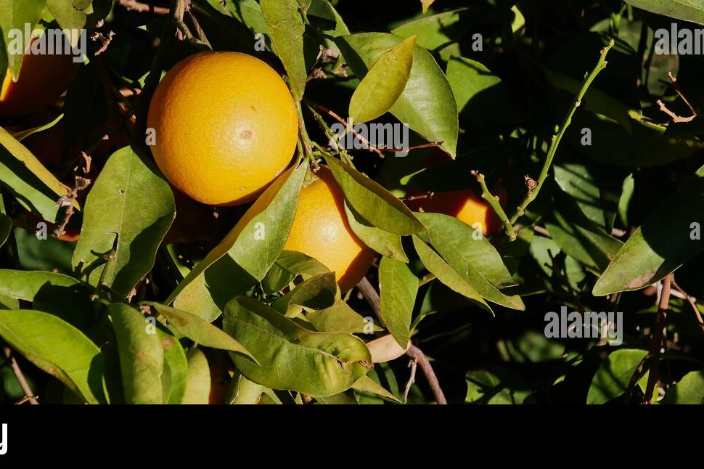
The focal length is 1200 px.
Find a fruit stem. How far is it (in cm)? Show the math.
Position in the image: (554, 144)
Opposite edges: (507, 235), (613, 39)
Span in the image = √((613 − 507)² + (235 − 39)²) = 223 px
True span ≈ 10.7 cm
Distance = focal length × true span / span in the image = 1200 × 10.7 / 223 = 57.6 cm
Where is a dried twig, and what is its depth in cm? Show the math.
Position in the image: (412, 348)
Opposite edges: (360, 280), (447, 403)
Span in the image = √((447 − 360)² + (403 − 280)²) = 151 px
True span ≈ 8.3 cm
Distance = focal length × true span / span in the image = 1200 × 8.3 / 151 = 66.0 cm
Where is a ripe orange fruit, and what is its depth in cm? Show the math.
Position in the image: (222, 127)
Opposite edges: (220, 51), (224, 204)
Span in the image = √((224 − 220)² + (204 − 51)²) = 153 px
True span ≈ 6.9 cm
Distance = focal length × true span / span in the image = 1200 × 6.9 / 153 = 54.1 cm
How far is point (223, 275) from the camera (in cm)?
53.9
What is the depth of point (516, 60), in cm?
67.5
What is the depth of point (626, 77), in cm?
65.2
